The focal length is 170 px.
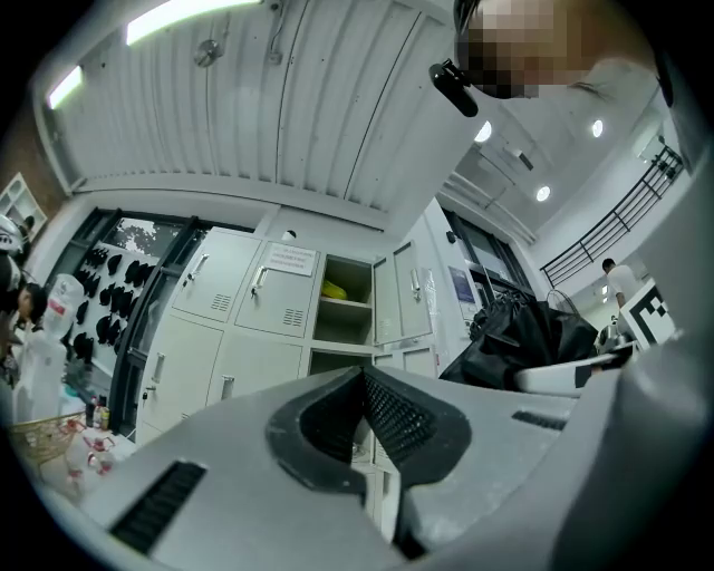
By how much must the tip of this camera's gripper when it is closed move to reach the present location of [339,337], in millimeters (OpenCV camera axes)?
(-117, 260, 850)

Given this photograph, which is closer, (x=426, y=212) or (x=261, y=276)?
(x=261, y=276)

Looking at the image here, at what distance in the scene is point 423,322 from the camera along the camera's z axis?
1.771 ft

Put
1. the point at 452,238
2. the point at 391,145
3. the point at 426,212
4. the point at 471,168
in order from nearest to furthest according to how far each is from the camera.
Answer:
the point at 391,145 < the point at 452,238 < the point at 426,212 < the point at 471,168

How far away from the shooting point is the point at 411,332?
0.560 metres

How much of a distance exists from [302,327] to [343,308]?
24.9cm

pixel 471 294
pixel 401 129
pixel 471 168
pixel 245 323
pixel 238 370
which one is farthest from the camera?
pixel 471 168

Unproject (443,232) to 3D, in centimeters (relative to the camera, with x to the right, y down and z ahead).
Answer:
(127.0, -77.3, 230.1)

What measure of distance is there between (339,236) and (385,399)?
1.607 meters

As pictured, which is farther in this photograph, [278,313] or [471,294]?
[471,294]

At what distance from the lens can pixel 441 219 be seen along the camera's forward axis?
2538 millimetres

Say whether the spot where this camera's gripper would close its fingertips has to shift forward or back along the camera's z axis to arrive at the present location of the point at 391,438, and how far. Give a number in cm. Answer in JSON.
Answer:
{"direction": "back", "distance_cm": 3.8}

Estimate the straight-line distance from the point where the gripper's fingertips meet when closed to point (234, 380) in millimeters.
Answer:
592

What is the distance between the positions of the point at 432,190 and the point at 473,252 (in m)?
2.293

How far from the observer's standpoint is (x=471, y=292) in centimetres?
177.8

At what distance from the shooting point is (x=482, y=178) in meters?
3.276

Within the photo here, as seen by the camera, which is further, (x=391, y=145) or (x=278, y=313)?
(x=391, y=145)

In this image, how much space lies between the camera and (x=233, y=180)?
141.1cm

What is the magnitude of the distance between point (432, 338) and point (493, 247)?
15.422 feet

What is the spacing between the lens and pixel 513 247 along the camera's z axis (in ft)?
13.251

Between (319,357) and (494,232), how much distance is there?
5.547m

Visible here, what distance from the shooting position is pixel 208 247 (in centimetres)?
64.0

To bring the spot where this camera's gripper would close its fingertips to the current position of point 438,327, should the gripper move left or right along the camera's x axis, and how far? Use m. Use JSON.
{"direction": "right", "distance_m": 0.443}

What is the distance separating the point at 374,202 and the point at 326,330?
1470 mm

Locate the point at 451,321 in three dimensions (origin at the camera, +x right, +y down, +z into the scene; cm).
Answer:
(87.7, 35.5, 145.3)

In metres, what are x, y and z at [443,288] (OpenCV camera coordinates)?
(0.892, 0.043, 1.655)

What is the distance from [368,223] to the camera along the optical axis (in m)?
1.743
